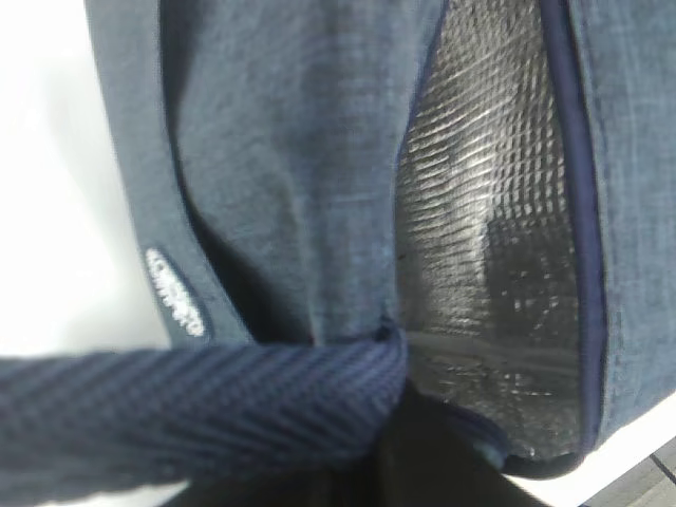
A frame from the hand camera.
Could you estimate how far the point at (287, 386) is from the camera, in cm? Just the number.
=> 7.2
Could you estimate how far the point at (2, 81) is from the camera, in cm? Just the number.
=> 22.9
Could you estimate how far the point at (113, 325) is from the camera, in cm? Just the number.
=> 24.3
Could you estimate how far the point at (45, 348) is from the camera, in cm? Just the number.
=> 23.3
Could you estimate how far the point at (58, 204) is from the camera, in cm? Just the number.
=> 23.6
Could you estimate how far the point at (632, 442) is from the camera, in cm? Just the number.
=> 35.8
